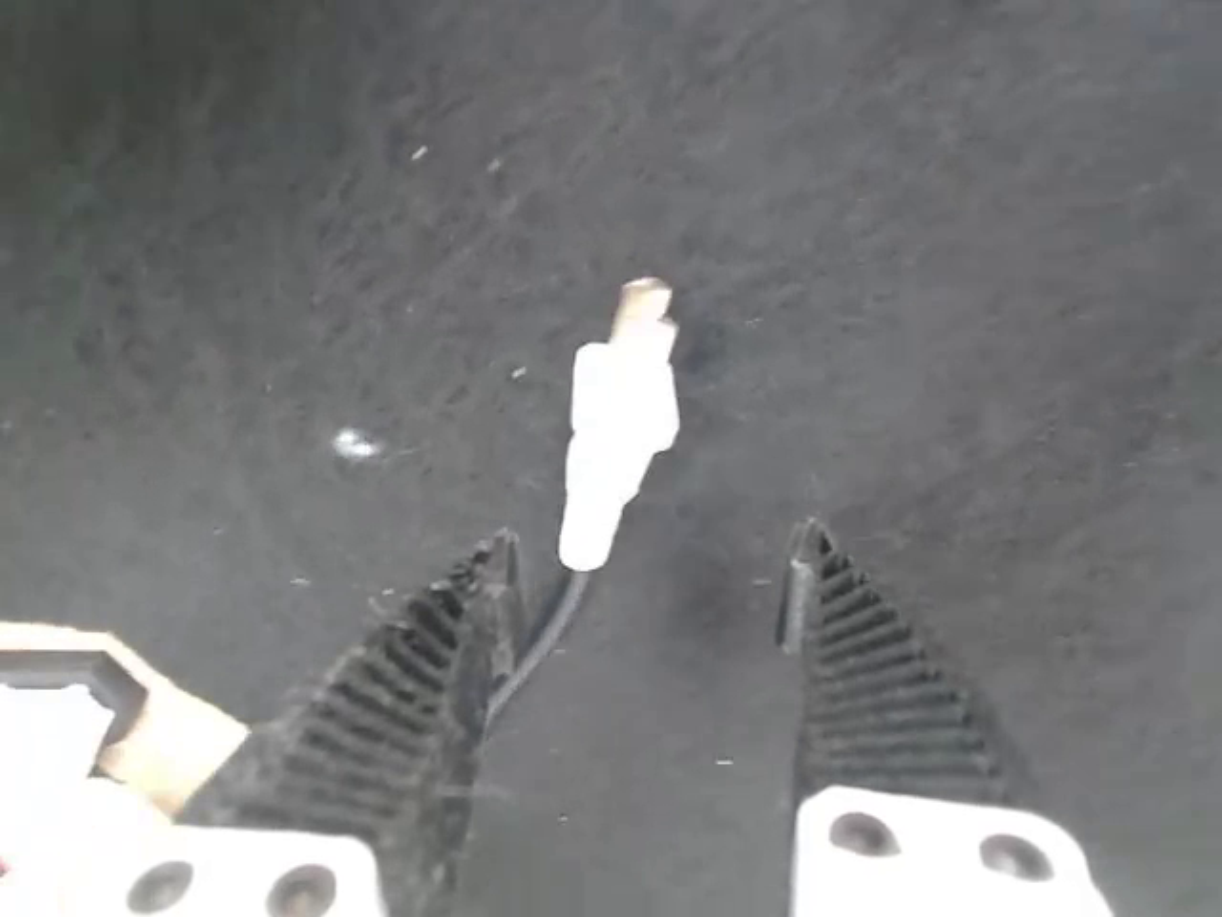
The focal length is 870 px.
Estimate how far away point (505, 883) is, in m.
0.198
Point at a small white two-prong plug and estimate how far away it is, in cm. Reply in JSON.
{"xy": [617, 430], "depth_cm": 14.0}
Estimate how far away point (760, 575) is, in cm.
16.6
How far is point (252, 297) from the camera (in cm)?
13.9
